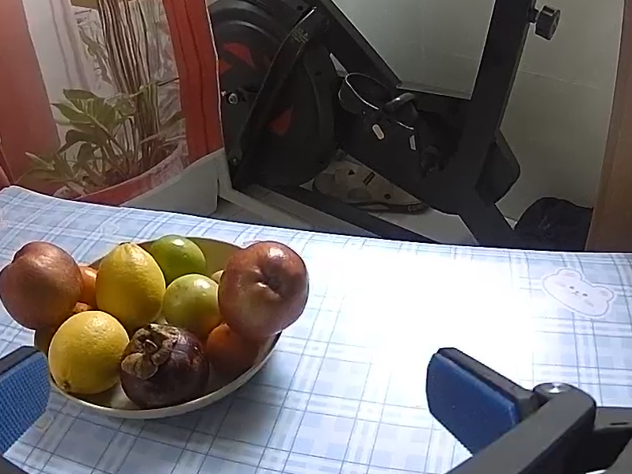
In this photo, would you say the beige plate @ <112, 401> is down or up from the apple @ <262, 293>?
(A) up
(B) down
B
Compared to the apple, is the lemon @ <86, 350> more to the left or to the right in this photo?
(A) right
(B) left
B
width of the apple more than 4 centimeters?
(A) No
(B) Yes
B
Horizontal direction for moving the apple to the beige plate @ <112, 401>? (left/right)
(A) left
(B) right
A
